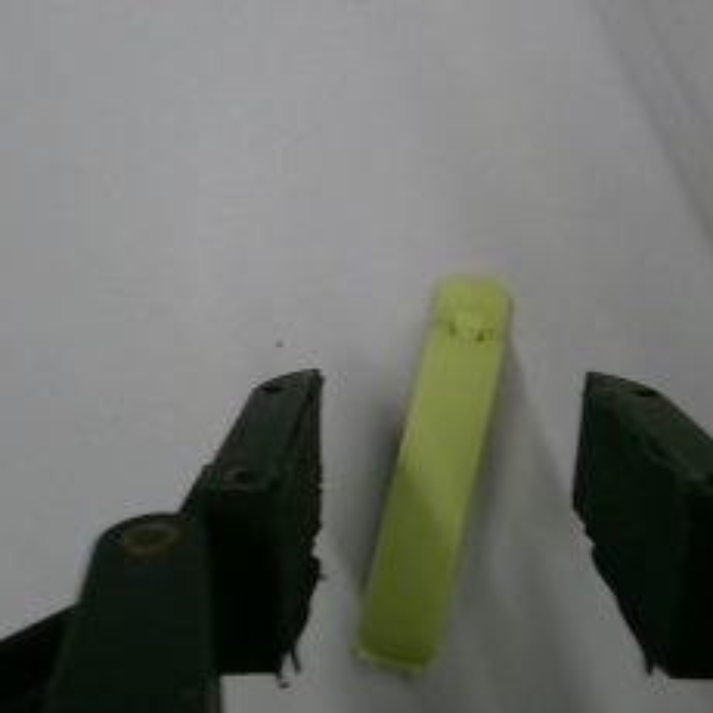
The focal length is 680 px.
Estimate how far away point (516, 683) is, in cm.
11.3
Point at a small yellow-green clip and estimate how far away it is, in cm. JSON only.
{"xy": [413, 568], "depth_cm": 10.9}
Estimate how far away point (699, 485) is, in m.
0.068
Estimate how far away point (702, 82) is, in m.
0.132
